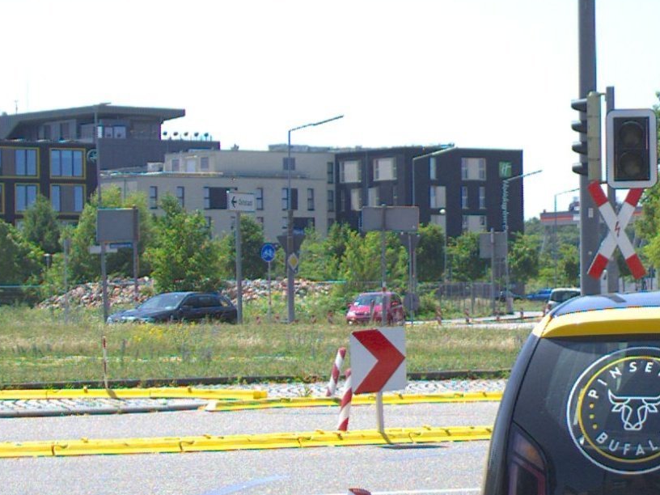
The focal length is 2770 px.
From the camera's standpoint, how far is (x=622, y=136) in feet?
116

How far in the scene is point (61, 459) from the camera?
68.6 feet

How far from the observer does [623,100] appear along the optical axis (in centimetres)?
3547

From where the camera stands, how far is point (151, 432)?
23.8m

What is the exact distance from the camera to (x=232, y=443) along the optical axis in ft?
70.6

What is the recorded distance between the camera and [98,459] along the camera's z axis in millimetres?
20836

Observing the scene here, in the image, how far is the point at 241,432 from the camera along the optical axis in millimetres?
23804
